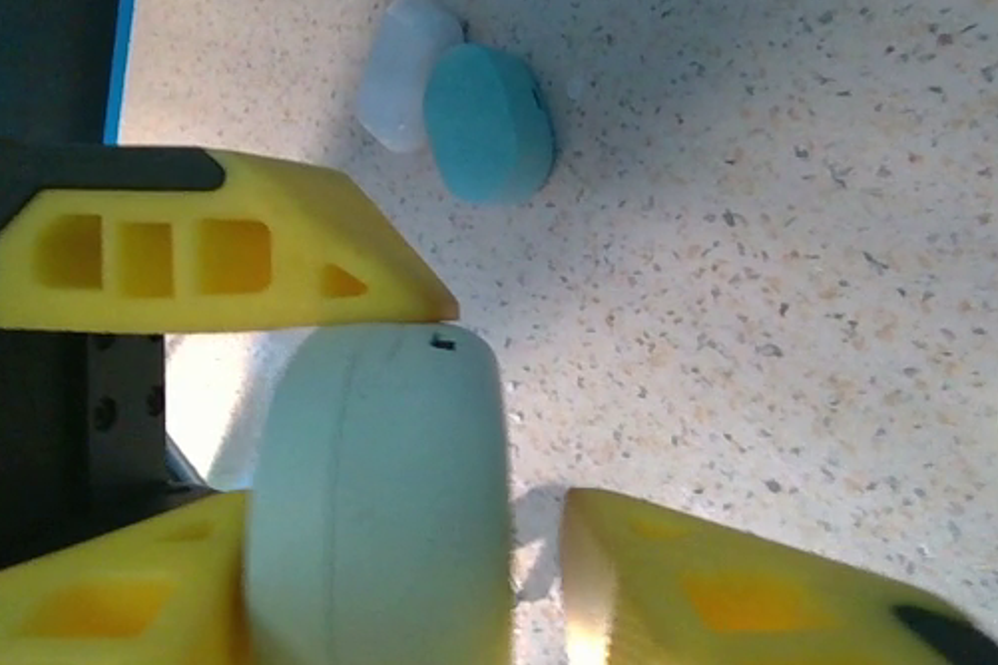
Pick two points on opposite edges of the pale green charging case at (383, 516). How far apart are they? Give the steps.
True span ≈ 2.7 cm
Opposite edges: (249, 516), (510, 516)
Apparent span = 510 - 249 = 261 px
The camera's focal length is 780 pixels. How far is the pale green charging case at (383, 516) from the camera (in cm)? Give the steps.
Depth = focal length · true span / apparent span = 780 · 2.7 / 261 = 8.1 cm
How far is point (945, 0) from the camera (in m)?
0.181
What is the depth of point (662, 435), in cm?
23.8
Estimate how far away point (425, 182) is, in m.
0.328
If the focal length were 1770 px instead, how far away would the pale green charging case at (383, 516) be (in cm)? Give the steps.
Depth = focal length · true span / apparent span = 1770 · 2.7 / 261 = 18.3 cm
